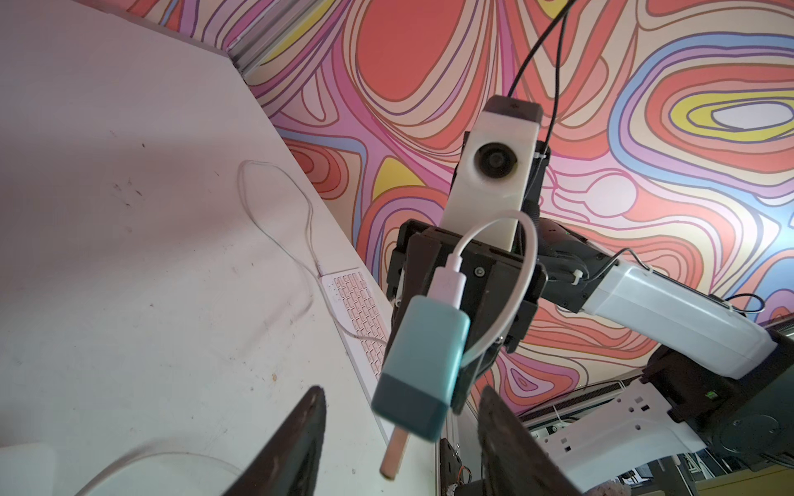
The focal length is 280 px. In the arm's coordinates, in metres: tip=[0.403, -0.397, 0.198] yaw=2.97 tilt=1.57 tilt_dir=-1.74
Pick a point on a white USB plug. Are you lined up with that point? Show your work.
White USB plug: at (449, 281)
Spot straight below the gripper: (375, 410)
Offset right in the picture ≈ 0.004 m
Offset up in the picture ≈ 0.051 m
Picture right, in the arm's axes = (cos(yaw), sin(yaw)) = (cos(2.97), sin(2.97)) = (-0.985, 0.171)
Picture up, in the arm's axes = (-sin(yaw), cos(yaw)) = (-0.171, -0.985)
Move = offset right * picture right + offset up * picture up = 0.004 * (-0.985, 0.171) + 0.051 * (-0.171, -0.985) = (-0.013, -0.050) m
Goal = tip + move = (0.403, -0.397) + (-0.013, -0.050) = (0.390, -0.447) m
Distance to move = sqrt((-0.013)^2 + (-0.050)^2) = 0.052 m
Lined up (within 0.02 m)? 0.052 >= 0.02, so no
